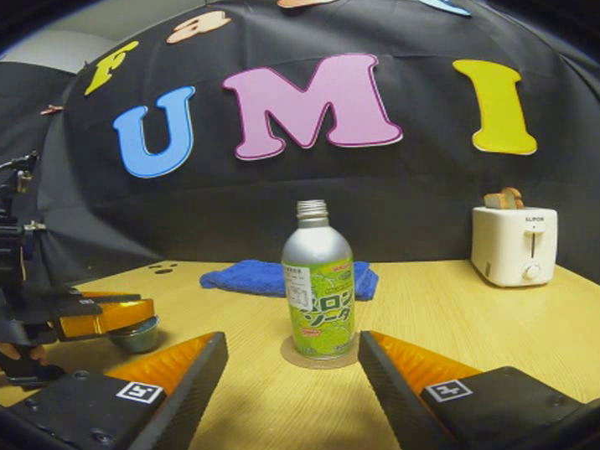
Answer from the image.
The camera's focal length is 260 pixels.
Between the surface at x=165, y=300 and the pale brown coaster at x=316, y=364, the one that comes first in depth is the pale brown coaster at x=316, y=364.
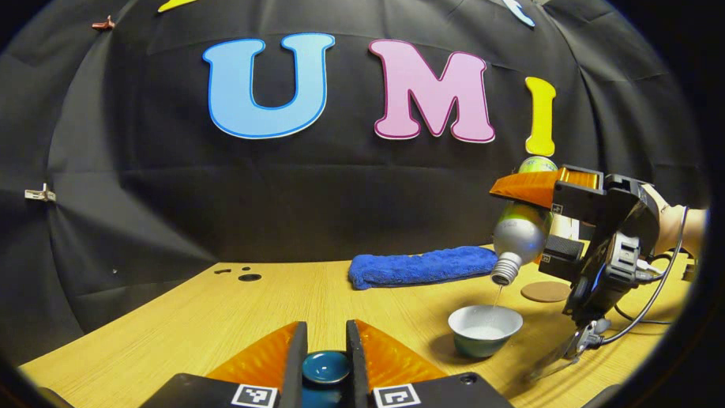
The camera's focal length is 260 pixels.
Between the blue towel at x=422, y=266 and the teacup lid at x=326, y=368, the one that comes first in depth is the teacup lid.
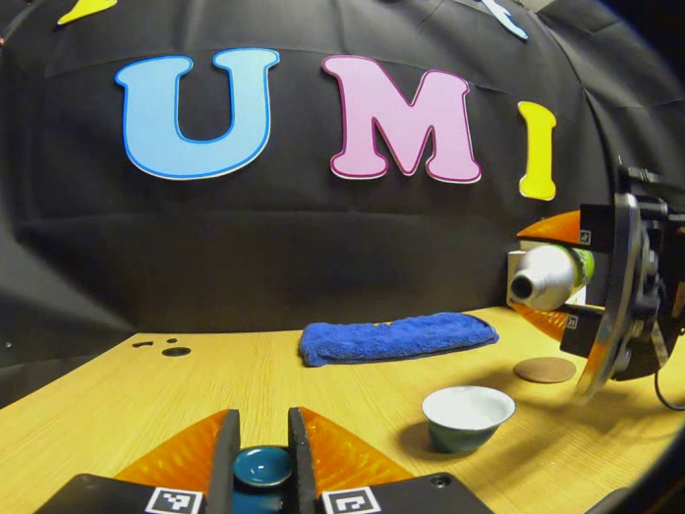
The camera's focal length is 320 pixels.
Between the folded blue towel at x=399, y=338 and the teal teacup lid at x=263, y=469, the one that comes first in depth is the teal teacup lid.
